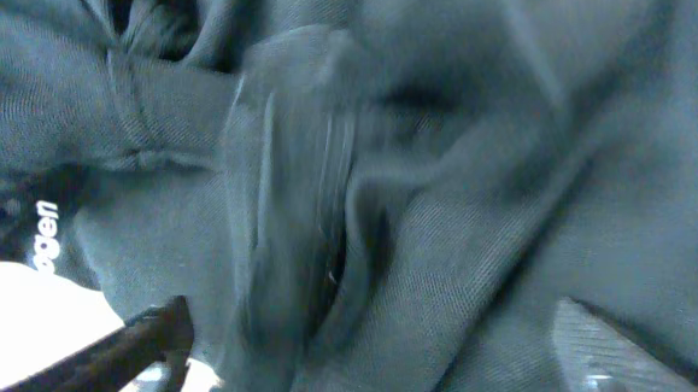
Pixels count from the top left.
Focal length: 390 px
Q1. how far is the small white logo off the gripper centerline, left or right?
A1. Left by 13.7cm.

Q2. remaining fingertip advance to the small white logo?
A2. 5.9cm.

